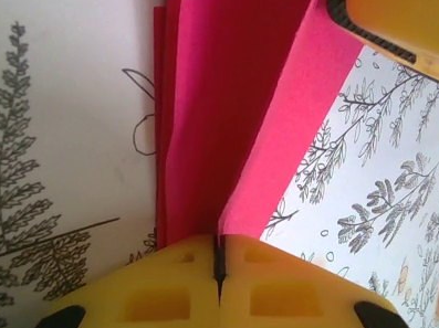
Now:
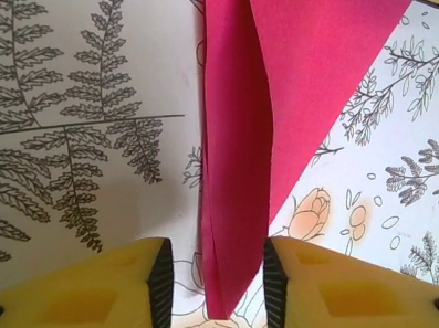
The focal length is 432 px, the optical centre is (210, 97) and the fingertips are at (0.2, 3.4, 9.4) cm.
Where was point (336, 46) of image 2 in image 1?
[298, 99]
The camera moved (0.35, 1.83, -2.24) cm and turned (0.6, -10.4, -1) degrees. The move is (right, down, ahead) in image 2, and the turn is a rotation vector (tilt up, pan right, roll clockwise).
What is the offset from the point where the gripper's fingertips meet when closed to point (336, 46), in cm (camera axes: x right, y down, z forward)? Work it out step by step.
In image 1: (298, 99)
Lens distortion: small
Without the rotation = (298, 99) rotated by (-0.6, 10.4, 1) degrees = (384, 106)
Disparity in y = 106 - 46 = 60 px
Pixels from centre = 106 - 97 = 9 px
Depth = (focal length * move down - pixels from centre * move ahead) / disparity = (432 * 1.83 - 9 * (-2.24)) / 60 = (790.56 - (-20.16)) / 60 = 810.72 / 60 = 13.5 cm
Right of the camera = (x - centre x) * depth / focal length = (336 - 210) * 13.5 / 432 = 3.9 cm
Down from the camera = (y - centre y) * depth / focal length = (46 - 97) * 13.5 / 432 = -1.6 cm
Offset = (right, down, depth) - fingertips = (3.9, -1.6, 13.5) - (0.2, 3.4, 9.4) = (3.7, -5.0, 4.1) cm
Between the fingers? no
